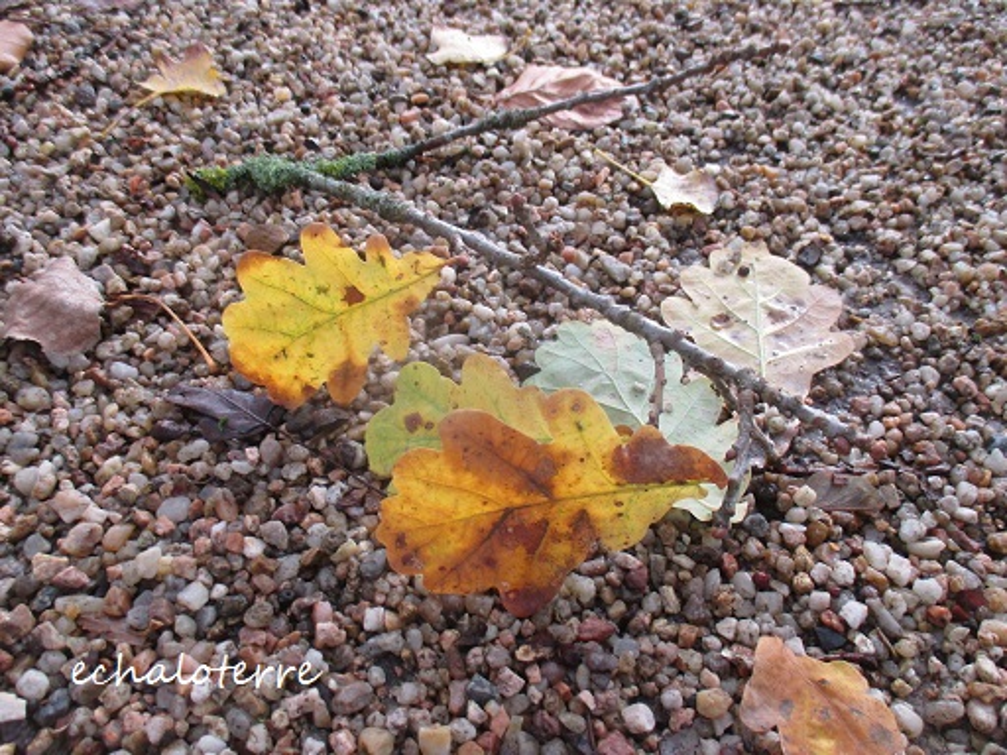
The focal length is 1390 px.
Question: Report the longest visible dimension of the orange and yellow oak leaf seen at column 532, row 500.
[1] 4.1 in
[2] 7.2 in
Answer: [1]

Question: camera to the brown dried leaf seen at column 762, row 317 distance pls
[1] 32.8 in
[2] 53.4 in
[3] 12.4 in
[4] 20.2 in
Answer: [4]

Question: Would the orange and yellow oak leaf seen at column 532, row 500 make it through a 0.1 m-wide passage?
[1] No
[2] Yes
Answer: [2]

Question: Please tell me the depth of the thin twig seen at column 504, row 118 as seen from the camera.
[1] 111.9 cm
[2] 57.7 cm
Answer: [2]

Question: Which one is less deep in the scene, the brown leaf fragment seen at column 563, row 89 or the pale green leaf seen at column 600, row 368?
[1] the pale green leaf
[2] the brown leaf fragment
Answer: [1]

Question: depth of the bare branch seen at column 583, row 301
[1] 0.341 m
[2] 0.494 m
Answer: [2]

